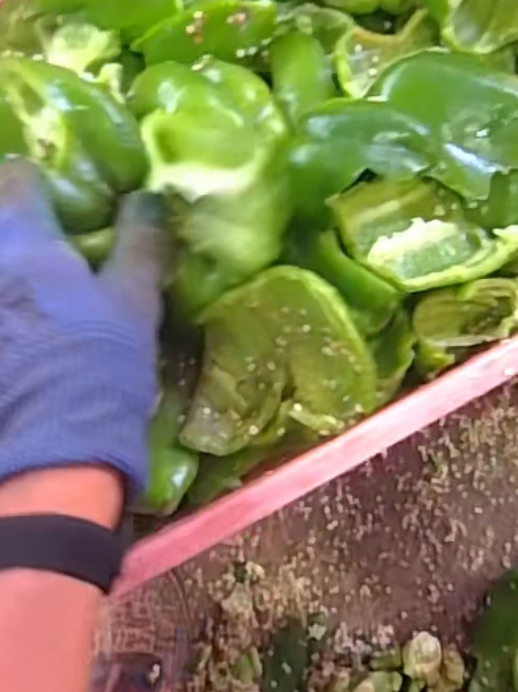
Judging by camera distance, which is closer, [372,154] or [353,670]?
[372,154]

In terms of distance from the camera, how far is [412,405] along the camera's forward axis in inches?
15.39

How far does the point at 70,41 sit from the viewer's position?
45.3 centimetres

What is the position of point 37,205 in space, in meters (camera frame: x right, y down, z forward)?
(-0.098, -0.063, 0.362)

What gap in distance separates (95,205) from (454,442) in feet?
1.325

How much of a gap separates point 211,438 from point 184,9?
0.735ft

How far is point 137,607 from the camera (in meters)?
0.618

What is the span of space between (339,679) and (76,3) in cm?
51.7

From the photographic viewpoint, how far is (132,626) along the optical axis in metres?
0.615

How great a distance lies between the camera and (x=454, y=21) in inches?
17.98

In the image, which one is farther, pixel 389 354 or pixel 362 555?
pixel 362 555

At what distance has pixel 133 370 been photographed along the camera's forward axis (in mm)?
342

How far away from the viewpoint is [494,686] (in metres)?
0.628

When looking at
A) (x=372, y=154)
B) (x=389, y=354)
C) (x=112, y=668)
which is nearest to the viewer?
(x=372, y=154)

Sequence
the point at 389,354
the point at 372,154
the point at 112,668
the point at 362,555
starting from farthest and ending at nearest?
the point at 362,555 → the point at 112,668 → the point at 389,354 → the point at 372,154

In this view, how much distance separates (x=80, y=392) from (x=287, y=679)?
415 mm

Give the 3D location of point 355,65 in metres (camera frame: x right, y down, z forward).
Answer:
(0.054, -0.153, 0.429)

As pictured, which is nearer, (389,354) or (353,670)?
(389,354)

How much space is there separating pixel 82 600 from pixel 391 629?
41.3 centimetres

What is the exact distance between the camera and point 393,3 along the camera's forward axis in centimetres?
46.3

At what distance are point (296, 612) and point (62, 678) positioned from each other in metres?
0.394

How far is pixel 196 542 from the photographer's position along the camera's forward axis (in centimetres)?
38.7

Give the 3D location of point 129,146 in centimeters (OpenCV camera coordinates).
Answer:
(-6.3, -9.8, 39.6)
